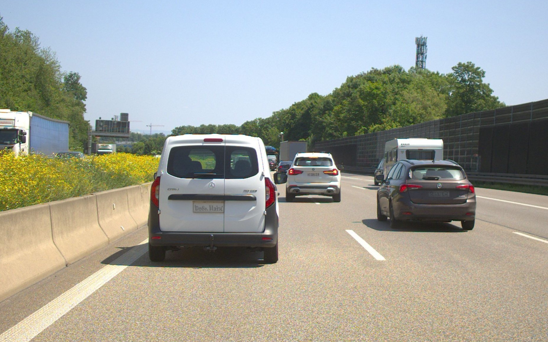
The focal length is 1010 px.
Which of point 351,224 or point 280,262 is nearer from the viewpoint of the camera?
point 280,262

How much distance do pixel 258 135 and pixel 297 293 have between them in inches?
121

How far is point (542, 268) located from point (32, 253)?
6926mm

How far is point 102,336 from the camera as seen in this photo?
843 cm

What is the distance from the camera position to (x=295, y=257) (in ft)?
49.4

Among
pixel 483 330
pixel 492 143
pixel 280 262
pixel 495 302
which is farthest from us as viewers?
pixel 492 143

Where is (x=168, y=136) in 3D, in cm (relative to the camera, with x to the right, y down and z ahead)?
(-133, -44, 1279)

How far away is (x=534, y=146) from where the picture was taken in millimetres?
57525

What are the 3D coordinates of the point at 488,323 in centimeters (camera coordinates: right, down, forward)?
(197, 139, 929)

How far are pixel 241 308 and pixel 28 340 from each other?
2456mm

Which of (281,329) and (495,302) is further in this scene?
(495,302)

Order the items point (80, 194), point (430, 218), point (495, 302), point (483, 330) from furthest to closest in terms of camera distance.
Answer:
point (430, 218)
point (80, 194)
point (495, 302)
point (483, 330)

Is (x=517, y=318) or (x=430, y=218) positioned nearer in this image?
(x=517, y=318)

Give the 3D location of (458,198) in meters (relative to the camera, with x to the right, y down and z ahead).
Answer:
(3.65, 0.54, 20.07)

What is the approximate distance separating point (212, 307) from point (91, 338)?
6.51 ft

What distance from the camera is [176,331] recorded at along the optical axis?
8.67m

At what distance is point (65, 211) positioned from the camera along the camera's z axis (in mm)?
13627

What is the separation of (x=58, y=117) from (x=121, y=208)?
4883 cm

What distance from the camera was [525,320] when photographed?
30.9 feet

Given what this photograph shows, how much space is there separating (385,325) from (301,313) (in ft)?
3.20

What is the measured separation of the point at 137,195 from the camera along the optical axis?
20456 mm

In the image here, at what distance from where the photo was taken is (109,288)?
11302mm

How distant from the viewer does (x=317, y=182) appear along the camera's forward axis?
33103mm
